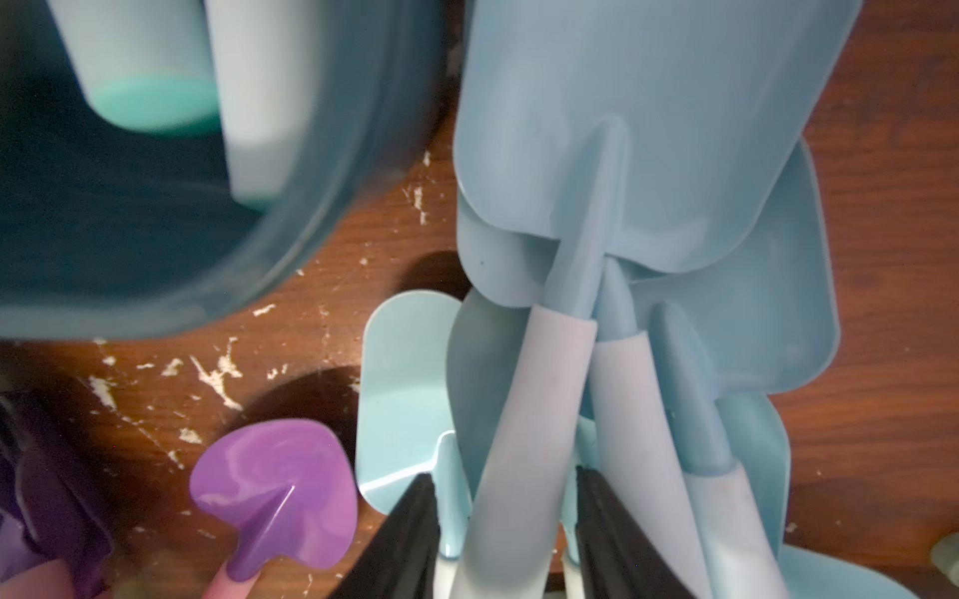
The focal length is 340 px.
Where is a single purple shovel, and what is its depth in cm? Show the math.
Pixel: (274, 482)
Edge pixels: (257, 423), (289, 557)
Apparent span = √((289 − 257)² + (557 − 423)²) = 138 px
Physical span ≈ 6.5 cm
Distance = focal length × physical span ÷ apparent span = 340 × 6.5 ÷ 138 = 16.0 cm
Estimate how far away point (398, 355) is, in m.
0.132
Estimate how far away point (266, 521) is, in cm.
15.6
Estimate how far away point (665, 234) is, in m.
0.100
